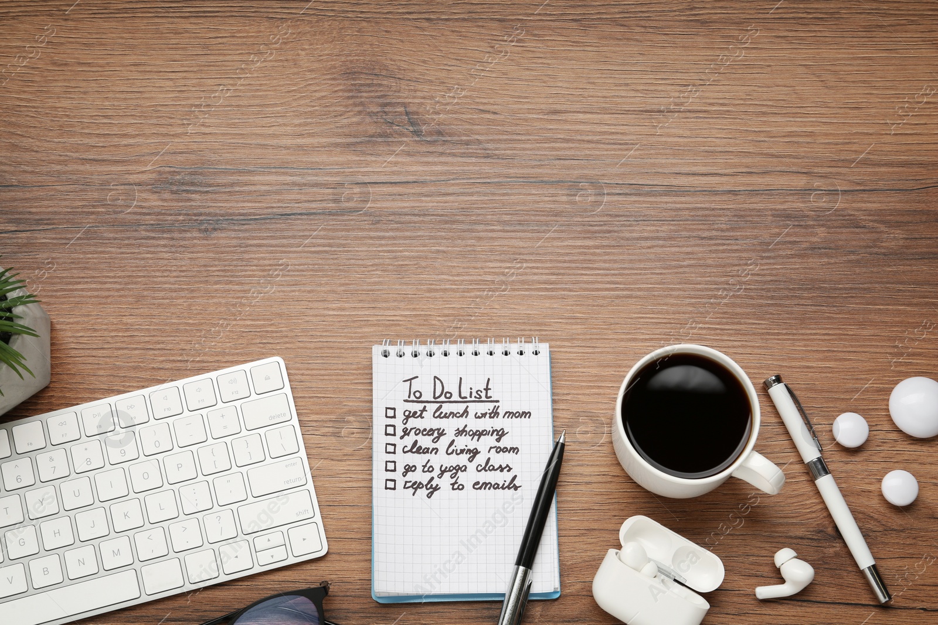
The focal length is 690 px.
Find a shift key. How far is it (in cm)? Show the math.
Location: (276, 512)
Opposite edges: (242, 521), (309, 501)
Size in pixels = √((309 − 242)² + (521 − 501)²) = 70 px
Real size ≈ 4.0 cm
Depth = focal length × real size / size in pixels = 690 × 4.0 / 70 = 39.4 cm
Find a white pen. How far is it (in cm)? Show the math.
Location: (825, 481)
Opposite edges: (773, 376), (886, 601)
Size in pixels = √((886 − 773)² + (601 − 376)²) = 252 px
Real size ≈ 14.2 cm
Depth = focal length × real size / size in pixels = 690 × 14.2 / 252 = 38.9 cm
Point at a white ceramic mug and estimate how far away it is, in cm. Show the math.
Location: (704, 484)
Opposite edges: (617, 400), (781, 484)
Size in pixels = √((781 − 617)² + (484 − 400)²) = 184 px
Real size ≈ 9.4 cm
Depth = focal length × real size / size in pixels = 690 × 9.4 / 184 = 35.2 cm
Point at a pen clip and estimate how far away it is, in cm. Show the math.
Location: (804, 417)
Opposite edges: (787, 384), (822, 450)
Size in pixels = √((822 − 787)² + (450 − 384)²) = 75 px
Real size ≈ 4.3 cm
Depth = focal length × real size / size in pixels = 690 × 4.3 / 75 = 39.6 cm
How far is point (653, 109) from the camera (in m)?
0.430
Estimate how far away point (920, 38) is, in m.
0.437
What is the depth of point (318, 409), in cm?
40.3
